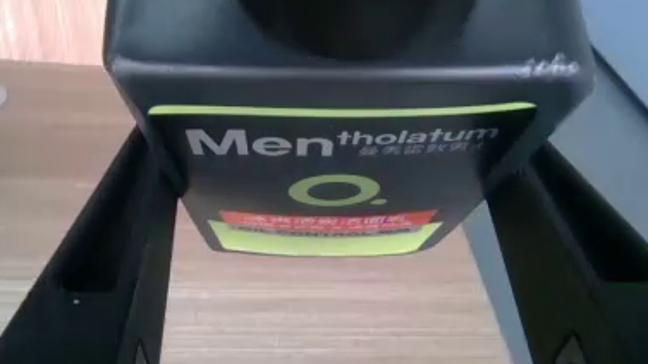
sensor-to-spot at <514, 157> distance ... 9 cm
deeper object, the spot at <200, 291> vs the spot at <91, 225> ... the spot at <200, 291>
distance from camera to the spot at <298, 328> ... 55 cm
